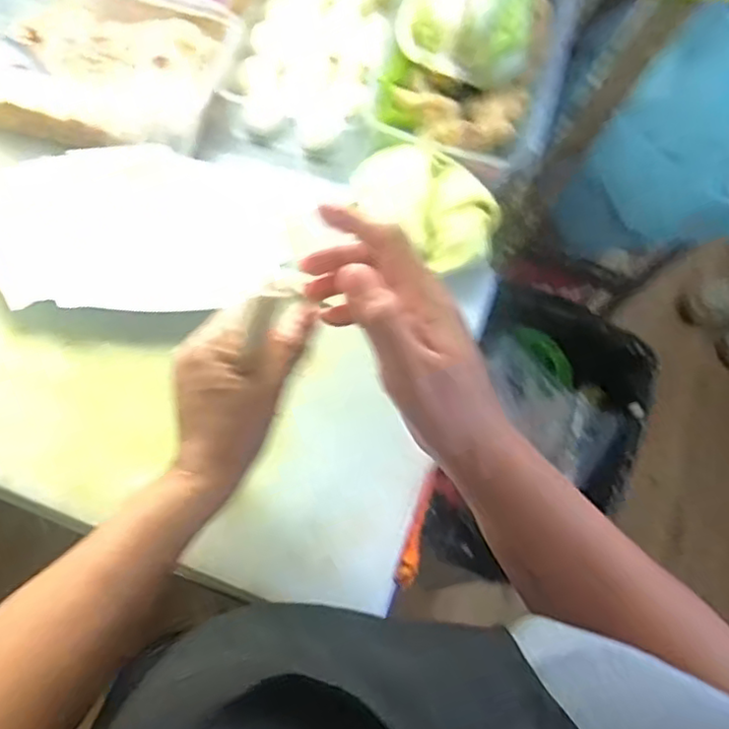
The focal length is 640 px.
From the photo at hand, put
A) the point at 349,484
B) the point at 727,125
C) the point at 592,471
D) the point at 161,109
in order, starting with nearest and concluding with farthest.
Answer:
the point at 349,484, the point at 161,109, the point at 727,125, the point at 592,471

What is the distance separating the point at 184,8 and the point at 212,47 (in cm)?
5.2

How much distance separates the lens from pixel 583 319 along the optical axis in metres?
1.061

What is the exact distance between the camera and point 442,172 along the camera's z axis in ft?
1.979

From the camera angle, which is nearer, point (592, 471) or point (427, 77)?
point (427, 77)

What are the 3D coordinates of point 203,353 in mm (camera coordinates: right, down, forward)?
(-98, -6, 372)

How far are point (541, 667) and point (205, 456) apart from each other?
21.1 centimetres

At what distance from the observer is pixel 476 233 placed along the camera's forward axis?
594mm

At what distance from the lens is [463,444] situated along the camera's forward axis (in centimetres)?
33.9

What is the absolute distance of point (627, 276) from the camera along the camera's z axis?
122.2 cm

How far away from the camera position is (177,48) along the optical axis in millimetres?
609

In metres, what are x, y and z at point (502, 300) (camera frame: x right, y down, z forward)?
(0.194, -0.087, 1.040)

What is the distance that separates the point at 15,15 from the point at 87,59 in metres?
0.082

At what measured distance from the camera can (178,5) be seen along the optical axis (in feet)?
2.030

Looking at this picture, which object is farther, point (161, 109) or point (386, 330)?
point (161, 109)

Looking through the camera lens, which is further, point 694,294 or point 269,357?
point 694,294

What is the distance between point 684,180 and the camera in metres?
0.845

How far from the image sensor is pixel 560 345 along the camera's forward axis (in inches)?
42.96

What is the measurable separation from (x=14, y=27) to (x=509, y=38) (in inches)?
17.74

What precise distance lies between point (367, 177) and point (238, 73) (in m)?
0.184

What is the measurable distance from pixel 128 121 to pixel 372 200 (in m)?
0.236

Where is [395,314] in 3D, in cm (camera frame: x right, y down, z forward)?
(1.1, -2.2, 32.3)

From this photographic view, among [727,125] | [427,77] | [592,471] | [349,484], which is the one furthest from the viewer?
[592,471]
